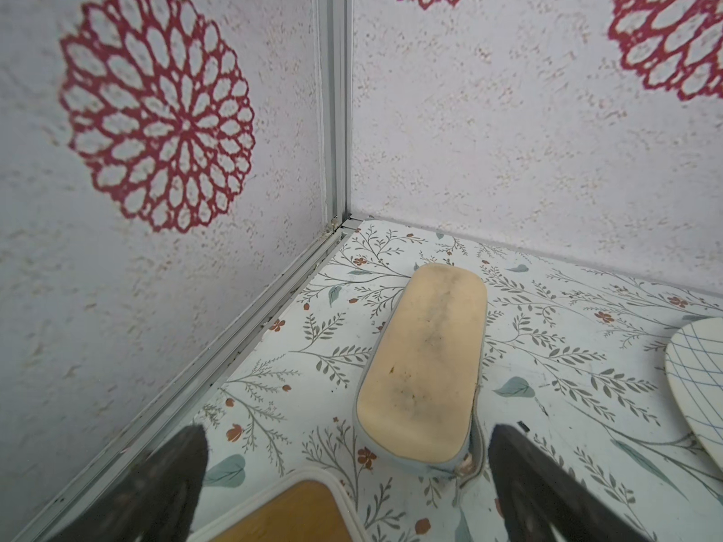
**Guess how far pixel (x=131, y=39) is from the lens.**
Somewhere near 0.202 metres.

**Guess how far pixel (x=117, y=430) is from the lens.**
Somewhere near 0.248 metres.

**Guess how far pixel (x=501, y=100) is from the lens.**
Somewhere near 0.346 metres.

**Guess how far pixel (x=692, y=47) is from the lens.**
Somewhere near 0.274 metres.

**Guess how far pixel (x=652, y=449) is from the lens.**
Somewhere near 0.204 metres.

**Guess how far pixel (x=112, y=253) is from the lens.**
Somewhere near 0.221 metres.

